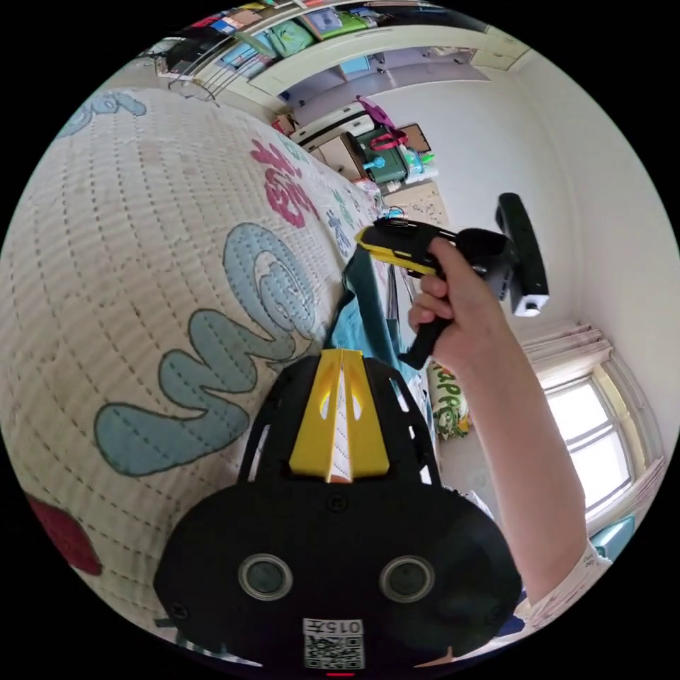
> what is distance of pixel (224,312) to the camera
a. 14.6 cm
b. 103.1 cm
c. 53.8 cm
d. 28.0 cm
a
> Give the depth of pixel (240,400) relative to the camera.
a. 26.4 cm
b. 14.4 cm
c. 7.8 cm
b
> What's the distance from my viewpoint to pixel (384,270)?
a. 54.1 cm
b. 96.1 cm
b
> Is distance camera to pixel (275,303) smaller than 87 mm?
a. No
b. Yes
a
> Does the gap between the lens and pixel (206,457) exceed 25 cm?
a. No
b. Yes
a
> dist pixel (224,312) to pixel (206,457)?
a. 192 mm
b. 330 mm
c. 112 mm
c
